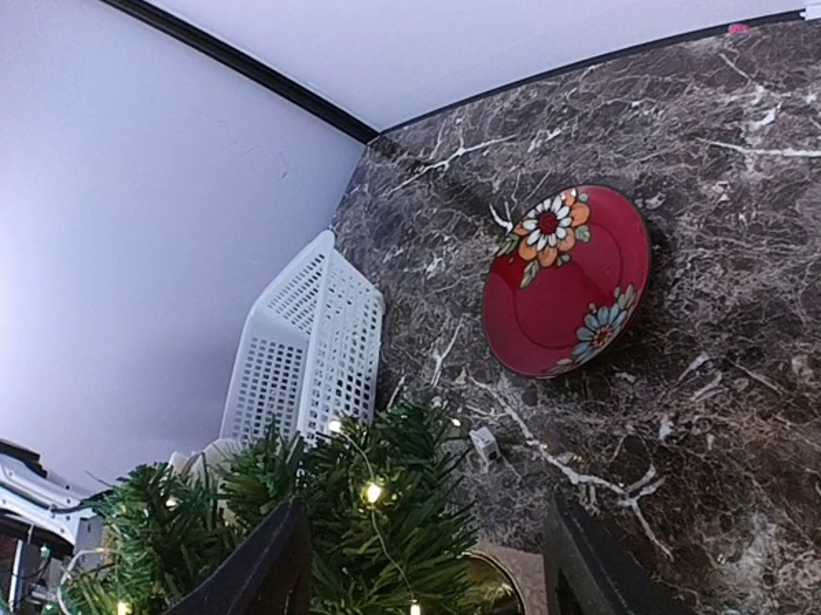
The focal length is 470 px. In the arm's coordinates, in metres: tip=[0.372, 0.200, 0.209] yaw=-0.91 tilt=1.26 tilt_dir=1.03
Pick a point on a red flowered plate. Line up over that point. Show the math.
Red flowered plate: at (566, 279)
Where the gripper would land: (706, 531)
Error right in the picture ≈ -0.057 m
Error up in the picture ≈ 0.202 m
Picture right, in the arm's axes = (cos(yaw), sin(yaw)) = (cos(-0.91), sin(-0.91)) = (0.614, -0.790)
Picture up, in the arm's axes = (-sin(yaw), cos(yaw)) = (0.790, 0.614)
Move = error right * picture right + error up * picture up = -0.057 * (0.614, -0.790) + 0.202 * (0.790, 0.614) = (0.125, 0.169) m
New position = tip + move = (0.372, 0.200) + (0.125, 0.169) = (0.497, 0.369) m
Distance to move = sqrt(0.125^2 + 0.169^2) = 0.210 m
Lined up to begin with (within 0.02 m)? 0.210 >= 0.02, so no
